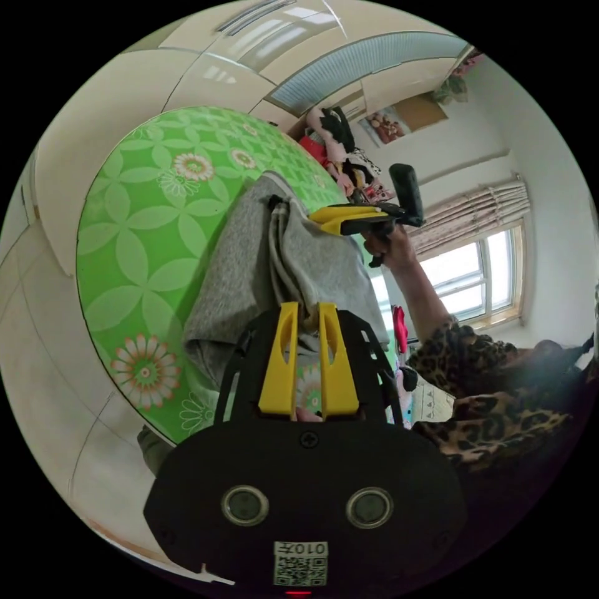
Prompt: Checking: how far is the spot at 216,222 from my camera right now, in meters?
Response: Roughly 0.24 meters from the viewpoint.

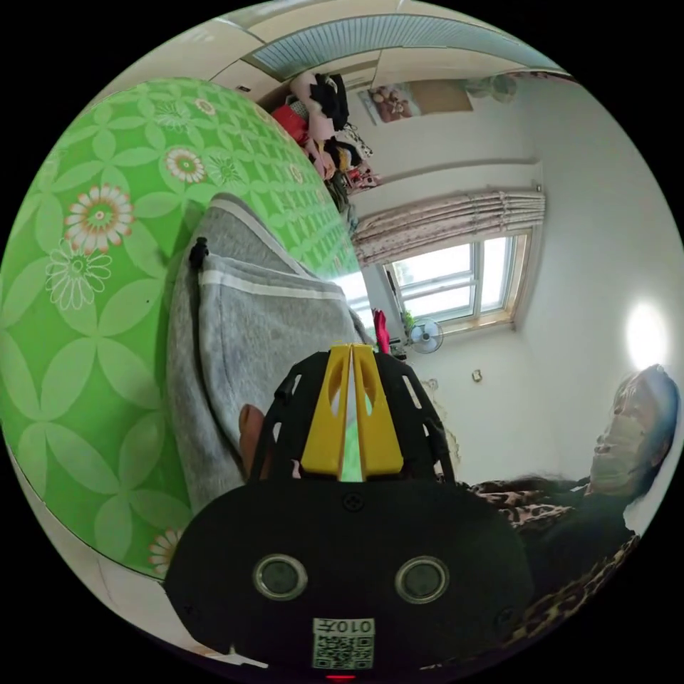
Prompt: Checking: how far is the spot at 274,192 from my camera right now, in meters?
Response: Roughly 0.38 meters from the viewpoint.

